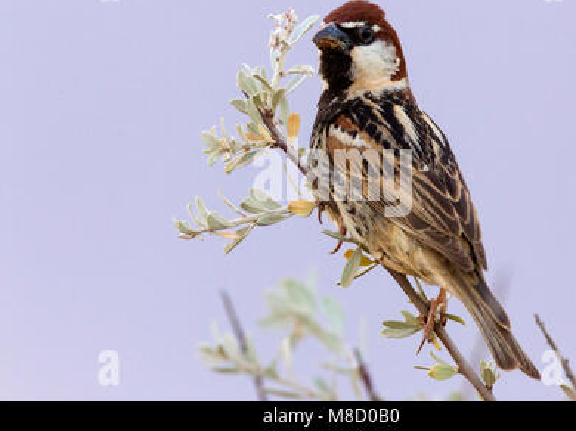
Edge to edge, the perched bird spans 2 in.
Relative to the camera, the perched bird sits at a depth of 18 in.
